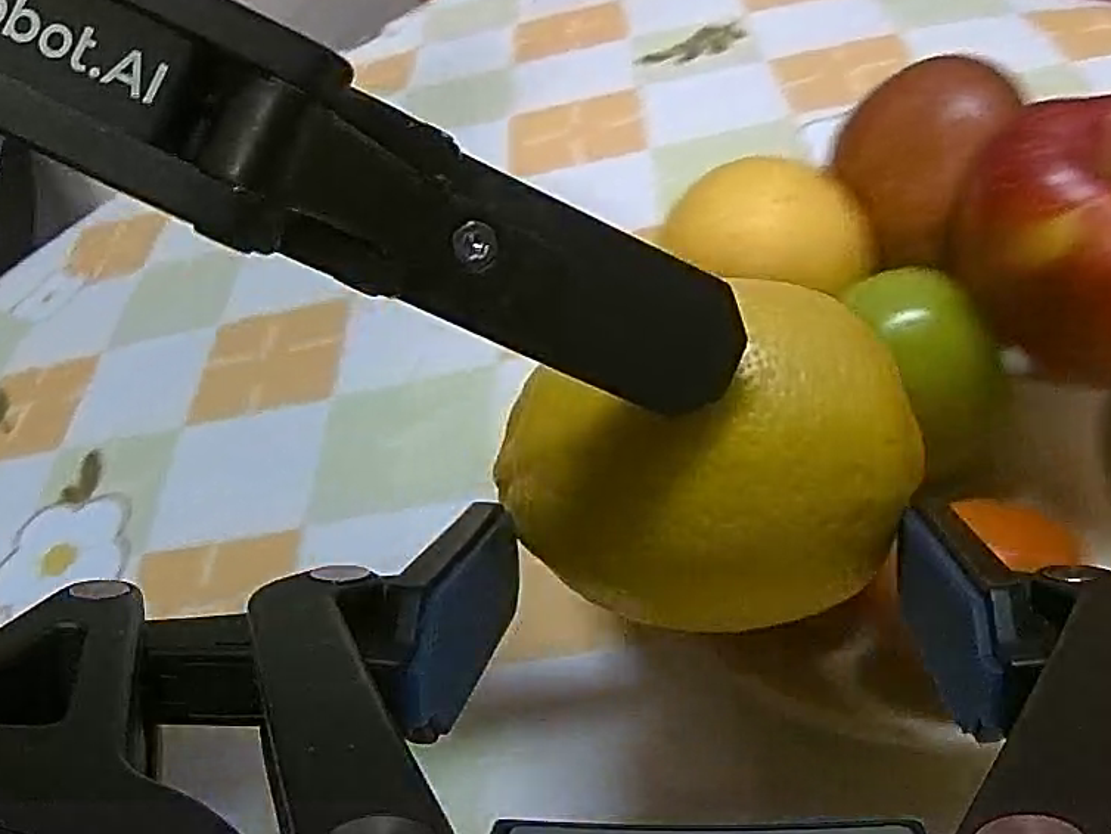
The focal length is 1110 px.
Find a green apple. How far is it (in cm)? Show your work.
Location: (950, 366)
Endpoints: (895, 269), (982, 455)
Apparent size = √((982 - 895)² + (455 - 269)²) = 205 px
Physical size ≈ 4.3 cm
Distance = focal length × physical size / apparent size = 1110 × 4.3 / 205 = 23.3 cm
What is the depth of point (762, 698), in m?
0.211
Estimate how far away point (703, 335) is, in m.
0.131
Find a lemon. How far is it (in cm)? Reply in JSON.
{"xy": [745, 512], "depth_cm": 13.1}
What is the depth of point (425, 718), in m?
0.099
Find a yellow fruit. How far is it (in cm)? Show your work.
Location: (778, 220)
Endpoints: (676, 205), (870, 235)
Apparent size = √((870 - 676)² + (235 - 205)²) = 196 px
Physical size ≈ 4.7 cm
Distance = focal length × physical size / apparent size = 1110 × 4.7 / 196 = 26.6 cm
